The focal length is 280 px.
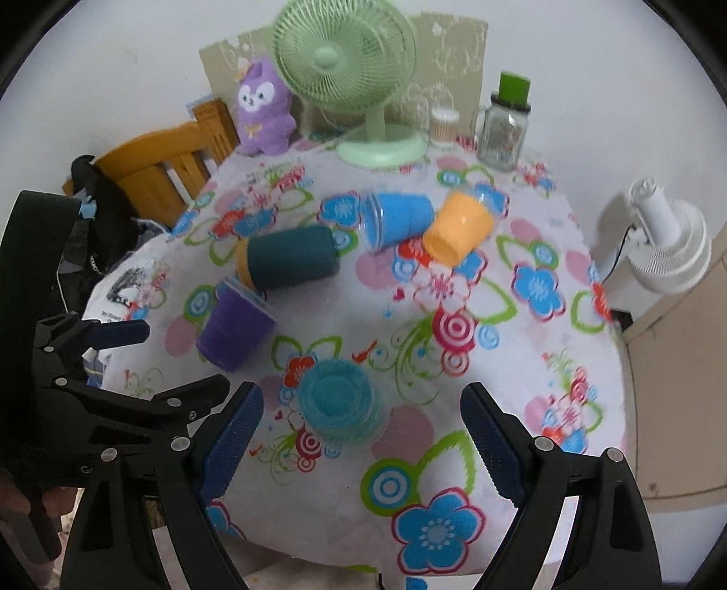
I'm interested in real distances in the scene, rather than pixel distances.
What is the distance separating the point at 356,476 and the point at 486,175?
493 millimetres

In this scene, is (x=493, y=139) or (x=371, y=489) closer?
(x=371, y=489)

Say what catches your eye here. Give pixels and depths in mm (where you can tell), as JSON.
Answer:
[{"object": "wooden chair", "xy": [155, 168], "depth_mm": 599}, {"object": "green fan", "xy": [359, 68]}, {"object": "small container", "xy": [443, 123], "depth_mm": 422}, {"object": "glass jar", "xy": [505, 123]}, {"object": "teal cup", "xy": [339, 406], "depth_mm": 181}, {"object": "white fan", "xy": [668, 250]}]

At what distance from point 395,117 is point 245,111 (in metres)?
0.319

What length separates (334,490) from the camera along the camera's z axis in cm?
21.7

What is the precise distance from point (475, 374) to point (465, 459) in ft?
0.282

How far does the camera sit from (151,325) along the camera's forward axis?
0.321m

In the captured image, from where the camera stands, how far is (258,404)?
4.35 inches

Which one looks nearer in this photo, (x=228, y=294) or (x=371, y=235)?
(x=228, y=294)

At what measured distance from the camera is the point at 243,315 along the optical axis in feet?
0.804

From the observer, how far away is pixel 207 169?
64.9 centimetres

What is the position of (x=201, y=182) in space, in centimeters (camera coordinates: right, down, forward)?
(-46.2, -37.3, 65.5)

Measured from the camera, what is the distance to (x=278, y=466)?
0.755 ft

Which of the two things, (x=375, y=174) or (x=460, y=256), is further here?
(x=375, y=174)

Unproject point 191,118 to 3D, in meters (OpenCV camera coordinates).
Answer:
(-0.442, -0.502, 0.497)

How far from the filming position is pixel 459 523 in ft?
0.620

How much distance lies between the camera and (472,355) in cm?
27.0
